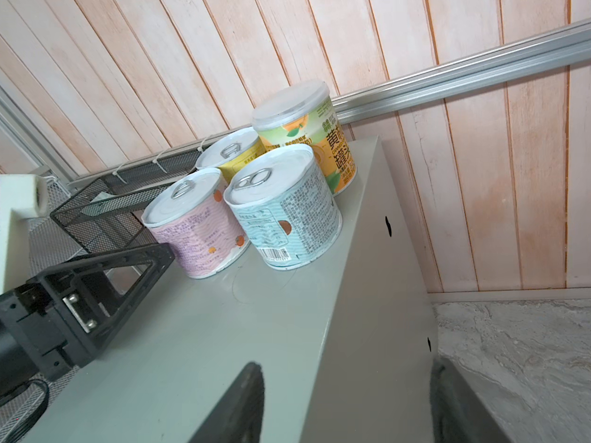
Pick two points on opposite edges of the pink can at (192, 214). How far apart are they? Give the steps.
Real size ≈ 9.0 cm
Edges: (173, 184), (226, 266)
Size in pixels = √((226 − 173)² + (266 − 184)²) = 98 px
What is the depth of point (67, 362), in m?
0.216
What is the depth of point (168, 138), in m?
0.588
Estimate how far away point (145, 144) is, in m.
0.607
